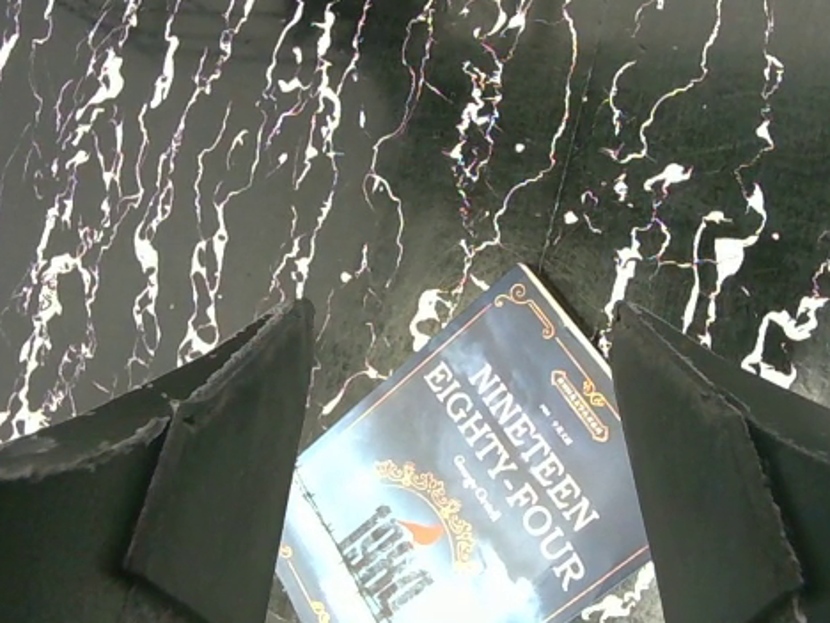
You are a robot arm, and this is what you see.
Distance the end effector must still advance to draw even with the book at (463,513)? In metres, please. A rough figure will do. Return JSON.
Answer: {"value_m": 0.03}
